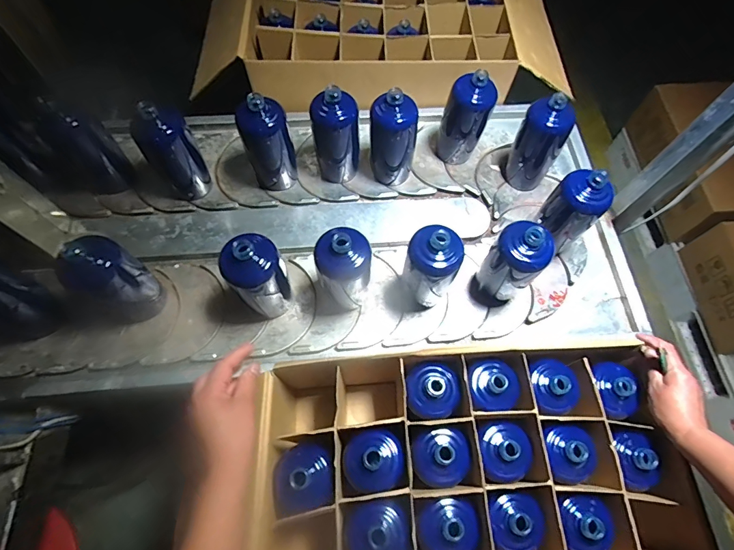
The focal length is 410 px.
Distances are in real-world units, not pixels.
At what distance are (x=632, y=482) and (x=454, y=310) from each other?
1.108 feet

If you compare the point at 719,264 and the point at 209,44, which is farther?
the point at 719,264

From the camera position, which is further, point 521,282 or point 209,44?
point 209,44

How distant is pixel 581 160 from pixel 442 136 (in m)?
0.294

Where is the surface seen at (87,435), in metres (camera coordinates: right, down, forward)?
(-0.780, 0.449, 1.189)

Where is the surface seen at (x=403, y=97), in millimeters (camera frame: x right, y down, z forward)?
(60, -286, 658)

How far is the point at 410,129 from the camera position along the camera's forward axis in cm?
70.8

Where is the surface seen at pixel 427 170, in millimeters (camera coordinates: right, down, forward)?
(120, -207, 807)

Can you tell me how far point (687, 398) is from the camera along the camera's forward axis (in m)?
0.501

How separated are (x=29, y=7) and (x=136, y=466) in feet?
3.712

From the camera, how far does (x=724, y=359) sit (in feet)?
3.965

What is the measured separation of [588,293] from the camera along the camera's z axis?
71.2 centimetres

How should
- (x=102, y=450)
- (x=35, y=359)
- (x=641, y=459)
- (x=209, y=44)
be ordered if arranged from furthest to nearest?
(x=102, y=450)
(x=209, y=44)
(x=35, y=359)
(x=641, y=459)

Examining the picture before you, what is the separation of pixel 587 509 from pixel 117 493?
1232mm

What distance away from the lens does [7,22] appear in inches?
28.26

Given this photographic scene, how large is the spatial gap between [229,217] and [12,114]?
373mm

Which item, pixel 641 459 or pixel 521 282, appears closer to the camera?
pixel 641 459

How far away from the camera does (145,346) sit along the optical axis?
677 mm

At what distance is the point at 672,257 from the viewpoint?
53.78 inches

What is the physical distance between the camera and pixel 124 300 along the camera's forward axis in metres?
0.632

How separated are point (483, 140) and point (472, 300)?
1.172ft

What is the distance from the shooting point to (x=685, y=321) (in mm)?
1363

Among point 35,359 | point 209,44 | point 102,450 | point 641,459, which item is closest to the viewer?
point 641,459
